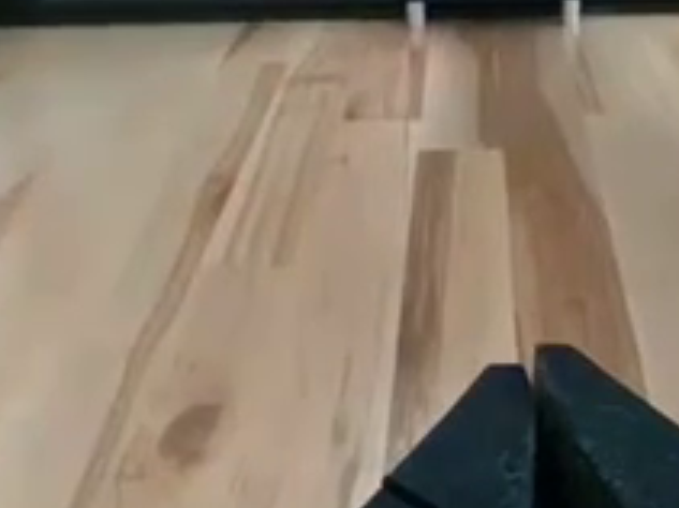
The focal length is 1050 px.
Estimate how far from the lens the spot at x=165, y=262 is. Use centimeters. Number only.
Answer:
45.7
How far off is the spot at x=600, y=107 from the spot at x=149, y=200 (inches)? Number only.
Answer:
9.9
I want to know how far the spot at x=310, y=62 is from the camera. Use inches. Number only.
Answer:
26.1
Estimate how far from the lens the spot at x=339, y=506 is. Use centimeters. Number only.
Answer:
32.1
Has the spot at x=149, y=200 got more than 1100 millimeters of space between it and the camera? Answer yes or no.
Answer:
No.
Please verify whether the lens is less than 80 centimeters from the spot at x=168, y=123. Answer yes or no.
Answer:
Yes.
